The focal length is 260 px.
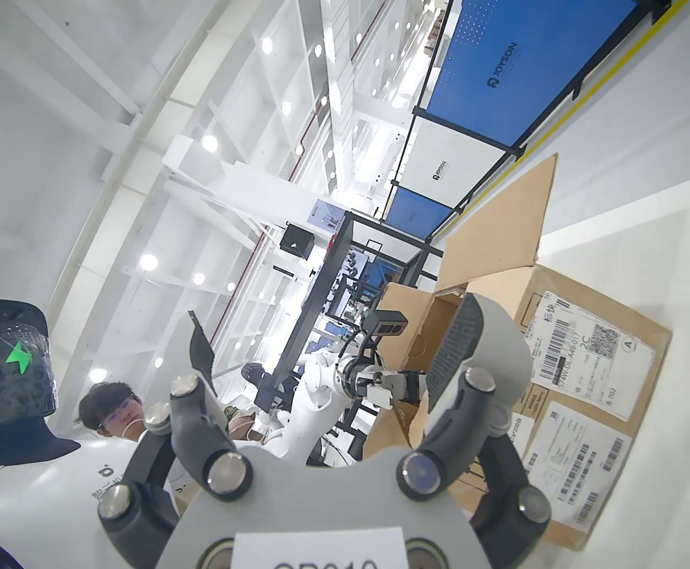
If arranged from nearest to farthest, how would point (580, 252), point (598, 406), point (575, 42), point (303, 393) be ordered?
point (598, 406) < point (580, 252) < point (303, 393) < point (575, 42)

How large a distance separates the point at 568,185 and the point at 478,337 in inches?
81.93

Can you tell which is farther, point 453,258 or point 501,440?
point 453,258

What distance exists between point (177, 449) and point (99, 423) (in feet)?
4.938

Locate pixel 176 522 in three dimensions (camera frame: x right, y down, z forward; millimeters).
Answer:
(-40, 61, 63)

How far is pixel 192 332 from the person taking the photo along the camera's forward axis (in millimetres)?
102

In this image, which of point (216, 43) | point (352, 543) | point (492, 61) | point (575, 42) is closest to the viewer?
point (352, 543)

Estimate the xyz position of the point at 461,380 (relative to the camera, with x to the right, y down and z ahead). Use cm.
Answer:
(3.6, 2.8, 7.3)

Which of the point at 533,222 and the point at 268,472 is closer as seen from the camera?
the point at 268,472

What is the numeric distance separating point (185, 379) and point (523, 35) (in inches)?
106.82

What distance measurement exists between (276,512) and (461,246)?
0.448 metres

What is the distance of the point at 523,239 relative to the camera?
0.254 meters

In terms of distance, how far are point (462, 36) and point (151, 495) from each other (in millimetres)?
2782

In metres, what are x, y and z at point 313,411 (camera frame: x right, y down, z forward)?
(-0.041, 0.254, 0.508)

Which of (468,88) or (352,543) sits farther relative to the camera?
(468,88)

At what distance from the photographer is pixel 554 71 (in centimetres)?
172.9

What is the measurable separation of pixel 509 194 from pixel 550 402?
23.0 centimetres

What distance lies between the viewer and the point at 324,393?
50.0cm

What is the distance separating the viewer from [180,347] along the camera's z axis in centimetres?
9.9

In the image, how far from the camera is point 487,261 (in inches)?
12.68

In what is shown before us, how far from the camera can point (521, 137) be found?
2.352m

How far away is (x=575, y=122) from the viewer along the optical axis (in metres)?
1.655

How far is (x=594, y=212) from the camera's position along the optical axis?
1.202 metres
